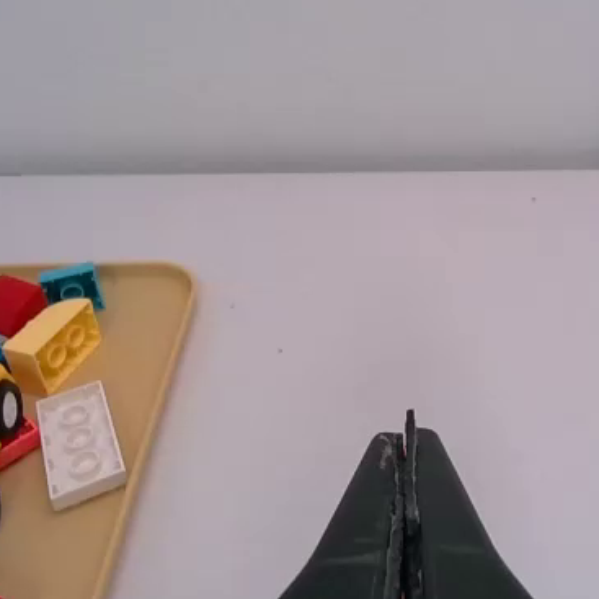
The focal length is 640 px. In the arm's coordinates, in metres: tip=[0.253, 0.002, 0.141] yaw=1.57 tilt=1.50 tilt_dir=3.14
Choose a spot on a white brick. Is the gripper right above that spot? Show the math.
White brick: at (80, 444)
Where the gripper would land: below the image
Error right in the image ≈ -0.152 m
Error up in the image ≈ 0.148 m
Image right, in the arm's axes = (cos(yaw), sin(yaw)) = (cos(1.57), sin(1.57)) = (0.001, 1.000)
Image up, in the arm's axes = (-sin(yaw), cos(yaw)) = (-1.000, 0.001)
Move = error right * image right + error up * image up = -0.152 * (0.001, 1.000) + 0.148 * (-1.000, 0.001) = (-0.148, -0.152) m
Goal = tip + move = (0.253, 0.002) + (-0.148, -0.152) = (0.105, -0.150) m
Distance to move = sqrt((-0.148)^2 + (-0.152)^2) = 0.212 m
Lined up (within 0.02 m)? 0.212 >= 0.02, so no
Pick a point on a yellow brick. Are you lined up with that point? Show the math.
Yellow brick: at (56, 346)
Where the gripper would land: below the image
Error right in the image ≈ -0.183 m
Error up in the image ≈ 0.201 m
Image right, in the arm's axes = (cos(yaw), sin(yaw)) = (cos(1.57), sin(1.57)) = (0.001, 1.000)
Image up, in the arm's axes = (-sin(yaw), cos(yaw)) = (-1.000, 0.001)
Move = error right * image right + error up * image up = -0.183 * (0.001, 1.000) + 0.201 * (-1.000, 0.001) = (-0.201, -0.183) m
Goal = tip + move = (0.253, 0.002) + (-0.201, -0.183) = (0.052, -0.181) m
Distance to move = sqrt((-0.201)^2 + (-0.183)^2) = 0.272 m
Lined up (within 0.02 m)? 0.272 >= 0.02, so no
